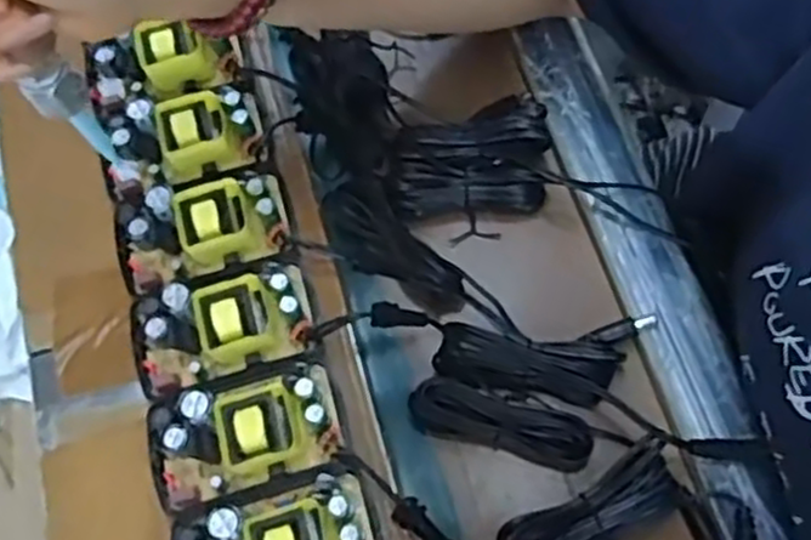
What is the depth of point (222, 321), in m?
0.318
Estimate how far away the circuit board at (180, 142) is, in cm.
36.0
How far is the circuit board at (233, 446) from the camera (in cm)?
31.0
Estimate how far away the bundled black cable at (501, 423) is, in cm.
36.2
